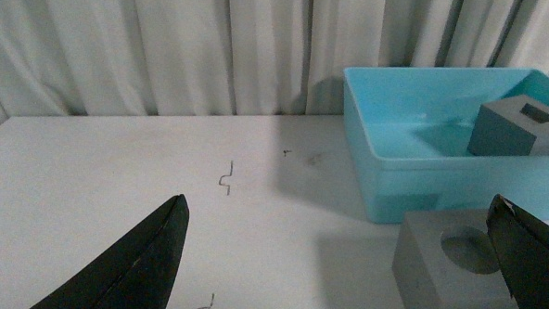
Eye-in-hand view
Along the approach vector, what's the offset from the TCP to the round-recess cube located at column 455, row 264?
I'd say 11.9 centimeters.
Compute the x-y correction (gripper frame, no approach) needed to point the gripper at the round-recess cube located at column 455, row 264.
Move 11.8 centimeters right and 17.6 centimeters down.
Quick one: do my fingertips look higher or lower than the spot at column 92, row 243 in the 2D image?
In the 2D image, the fingertips appear higher than the spot at column 92, row 243.
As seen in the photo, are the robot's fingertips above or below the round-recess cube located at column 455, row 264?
The robot's fingertips appear above the round-recess cube located at column 455, row 264 in the photo.
